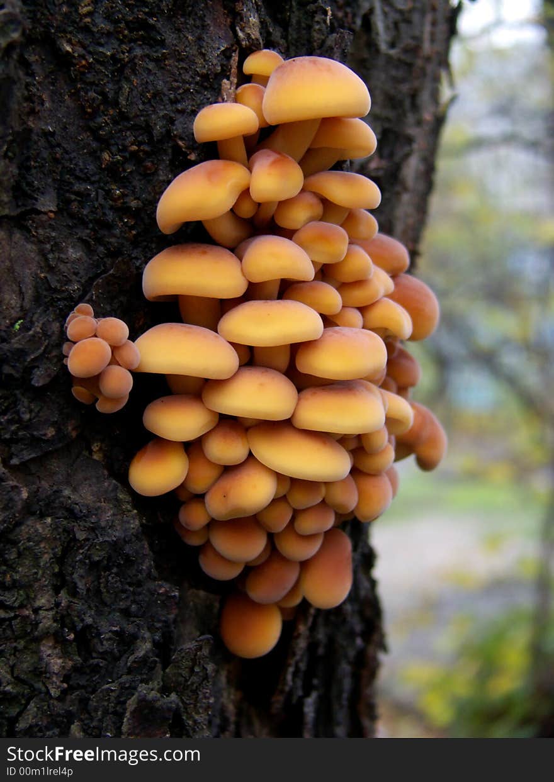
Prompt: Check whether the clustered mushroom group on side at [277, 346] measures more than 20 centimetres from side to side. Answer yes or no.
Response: No.

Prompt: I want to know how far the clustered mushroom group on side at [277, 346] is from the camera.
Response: Approximately 30.1 centimetres.

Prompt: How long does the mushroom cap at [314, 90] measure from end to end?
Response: Approximately 3.1 centimetres.

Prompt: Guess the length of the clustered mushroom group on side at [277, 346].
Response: Approximately 19.3 centimetres.

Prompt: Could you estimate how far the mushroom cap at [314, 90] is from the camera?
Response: Approximately 27.6 centimetres.

